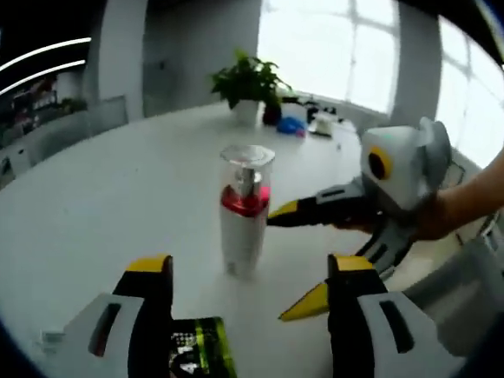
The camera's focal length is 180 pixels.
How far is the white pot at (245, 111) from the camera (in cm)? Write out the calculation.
Real span ≈ 11.1 cm
Opposite edges: (232, 110), (255, 114)
Apparent span = √((255 - 232)² + (114 - 110)²) = 23 px
Depth = focal length · real span / apparent span = 180 · 11.1 / 23 = 86.9 cm
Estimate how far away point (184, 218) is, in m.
0.31
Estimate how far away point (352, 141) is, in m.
0.85
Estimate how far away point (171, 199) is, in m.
0.35
